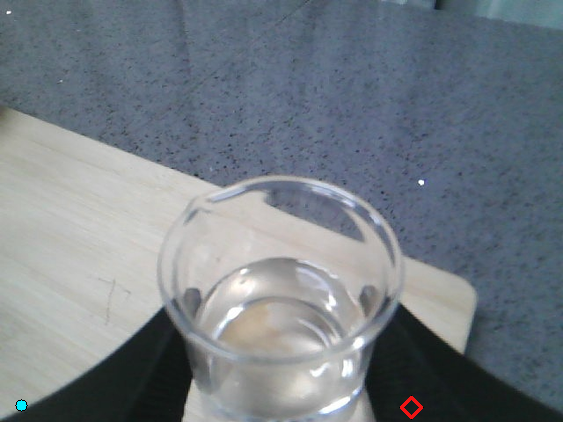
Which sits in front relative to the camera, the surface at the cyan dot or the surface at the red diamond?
the surface at the red diamond
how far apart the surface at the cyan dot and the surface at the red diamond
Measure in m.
0.124 m
